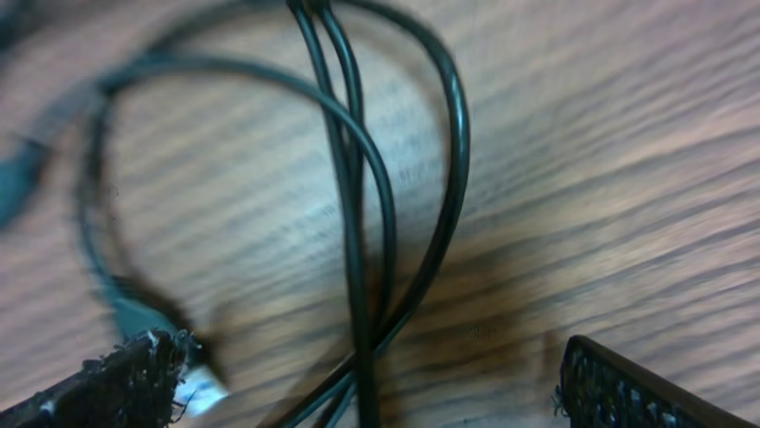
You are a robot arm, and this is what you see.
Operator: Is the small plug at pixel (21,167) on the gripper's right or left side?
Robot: For alignment with the small plug at pixel (21,167), the direction of travel is left.
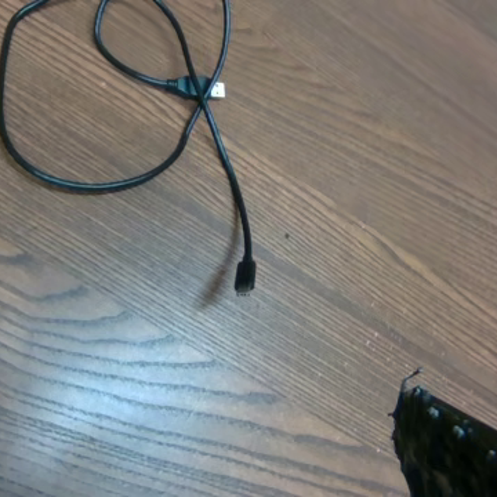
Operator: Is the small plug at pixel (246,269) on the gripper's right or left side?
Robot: For alignment with the small plug at pixel (246,269), the direction of travel is right.
